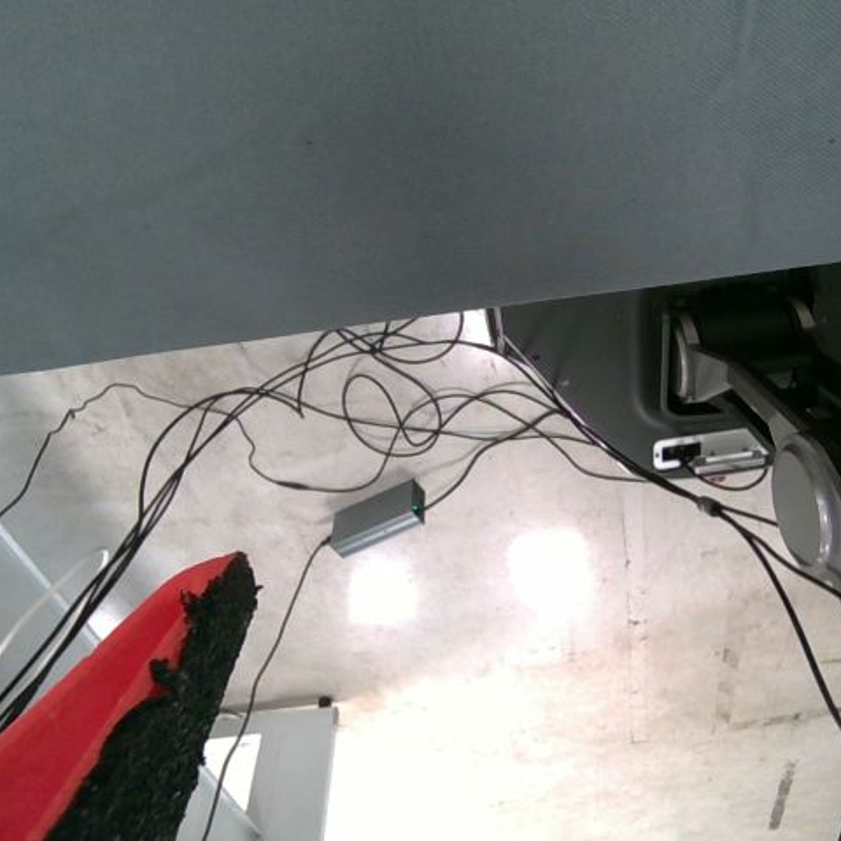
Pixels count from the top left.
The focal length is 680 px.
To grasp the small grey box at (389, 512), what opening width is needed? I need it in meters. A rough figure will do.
~0.09m.
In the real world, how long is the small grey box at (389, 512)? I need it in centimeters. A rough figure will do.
~21cm.
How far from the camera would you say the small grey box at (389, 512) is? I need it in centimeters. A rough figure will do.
~138cm.
